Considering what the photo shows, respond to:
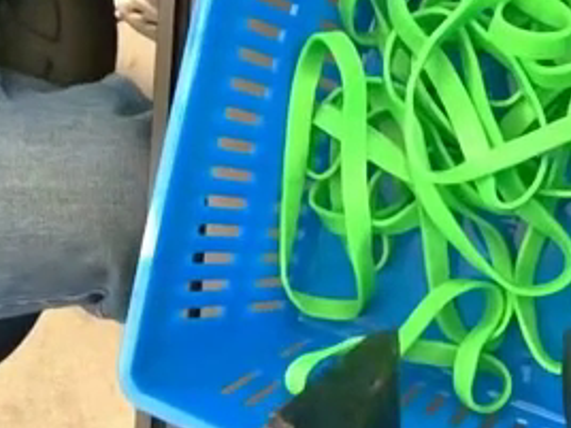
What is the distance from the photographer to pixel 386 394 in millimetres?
84

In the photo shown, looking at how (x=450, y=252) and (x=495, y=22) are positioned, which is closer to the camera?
(x=495, y=22)

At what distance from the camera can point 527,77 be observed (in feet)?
0.50

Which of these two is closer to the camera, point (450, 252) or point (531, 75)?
point (531, 75)

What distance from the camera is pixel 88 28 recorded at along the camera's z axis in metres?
0.59

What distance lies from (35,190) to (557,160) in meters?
0.41

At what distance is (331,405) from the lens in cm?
7.7

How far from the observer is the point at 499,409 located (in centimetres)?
16.8

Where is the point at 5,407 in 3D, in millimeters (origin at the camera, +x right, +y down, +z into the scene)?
(-537, 382, 1436)

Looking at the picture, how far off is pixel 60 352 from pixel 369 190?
1.29 metres

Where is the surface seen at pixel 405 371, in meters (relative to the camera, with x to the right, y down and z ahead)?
(0.033, 0.042, 0.181)

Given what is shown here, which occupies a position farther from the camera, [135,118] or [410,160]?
[135,118]

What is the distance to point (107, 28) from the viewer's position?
60.4cm

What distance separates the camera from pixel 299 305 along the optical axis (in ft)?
0.64

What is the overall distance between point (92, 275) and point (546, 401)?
0.37 metres

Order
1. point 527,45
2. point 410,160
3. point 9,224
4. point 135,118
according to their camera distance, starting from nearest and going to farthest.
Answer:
point 527,45 < point 410,160 < point 9,224 < point 135,118

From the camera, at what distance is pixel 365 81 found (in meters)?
0.17

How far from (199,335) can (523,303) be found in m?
0.08

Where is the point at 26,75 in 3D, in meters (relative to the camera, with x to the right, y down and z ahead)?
(-0.196, -0.106, 0.580)

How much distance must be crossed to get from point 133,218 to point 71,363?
3.116 feet

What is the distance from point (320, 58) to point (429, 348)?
3.10 inches

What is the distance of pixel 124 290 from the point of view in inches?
19.35

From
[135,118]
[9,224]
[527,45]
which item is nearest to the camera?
[527,45]
